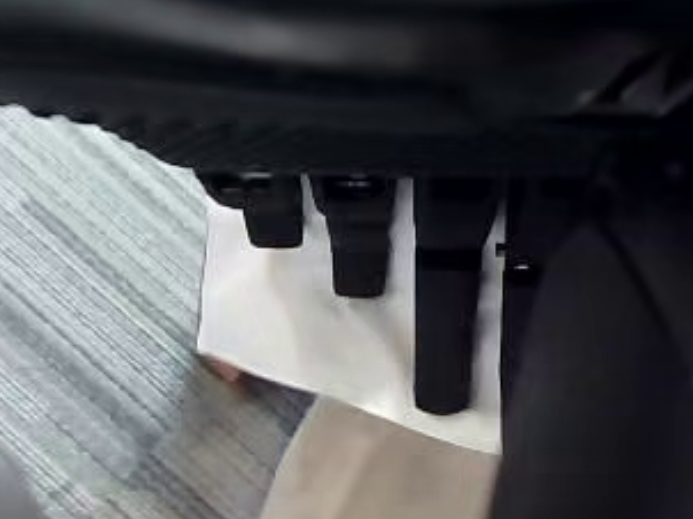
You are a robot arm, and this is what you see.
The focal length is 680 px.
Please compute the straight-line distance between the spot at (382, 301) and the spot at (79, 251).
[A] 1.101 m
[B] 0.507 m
B
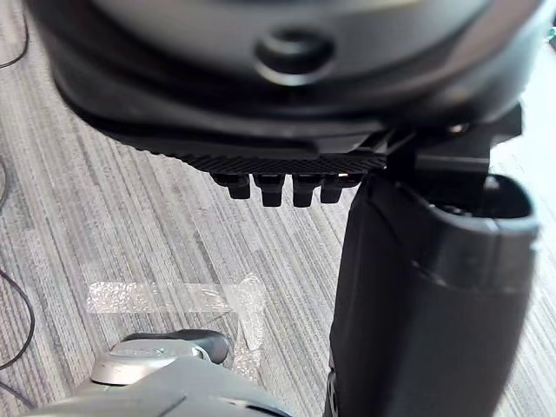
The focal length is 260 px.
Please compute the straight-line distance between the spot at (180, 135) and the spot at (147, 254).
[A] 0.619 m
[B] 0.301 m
A
